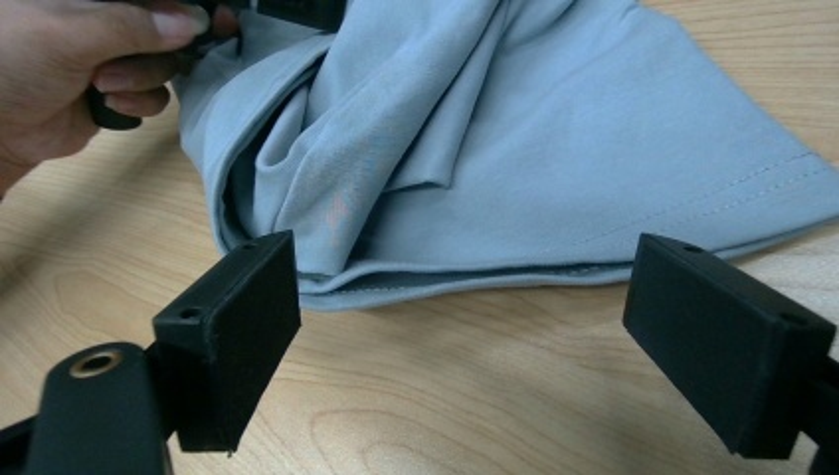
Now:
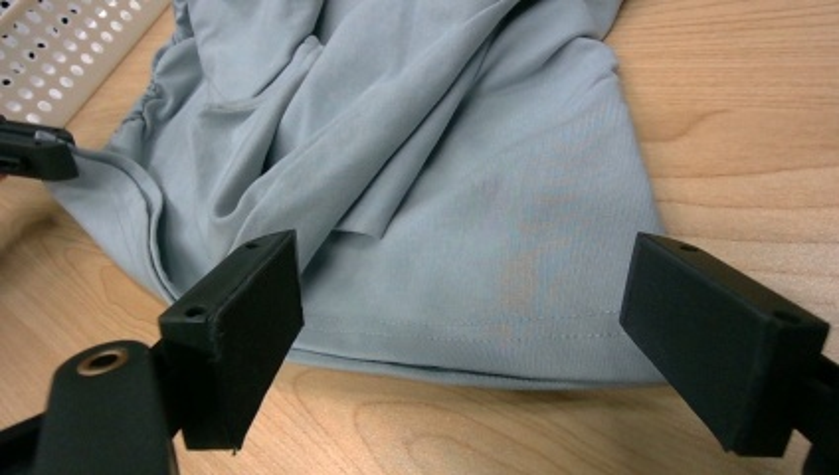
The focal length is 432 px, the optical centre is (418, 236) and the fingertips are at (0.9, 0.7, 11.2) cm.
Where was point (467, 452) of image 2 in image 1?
[420, 459]
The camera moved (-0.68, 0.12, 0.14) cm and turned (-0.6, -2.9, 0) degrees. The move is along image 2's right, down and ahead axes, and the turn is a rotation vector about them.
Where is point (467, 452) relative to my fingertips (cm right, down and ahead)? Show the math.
Match in image 1: (420, 459)
Lens distortion: small
Corrected for the turn = (420, 459) rotated by (0.6, 2.9, 0) degrees = (442, 454)
Parallax in x = 442 - 467 = -25 px
Pixels from centre = 442 - 418 = 24 px
Depth = (focal length * move right - pixels from centre * move ahead) / parallax = (432 * (-0.68) - 24 * 0.14) / (-25) = (-293.76 - 3.36) / (-25) = -297.12 / (-25) = 11.9 cm
Right of the camera = (x - centre x) * depth / focal length = (467 - 418) * 11.9 / 432 = 1.3 cm
Down from the camera = (y - centre y) * depth / focal length = (452 - 236) * 11.9 / 432 = 6.0 cm
Offset = (right, down, depth) - fingertips = (1.3, 6.0, 11.9) - (0.9, 0.7, 11.2) = (0.4, 5.3, 0.7) cm
Between the fingers? no
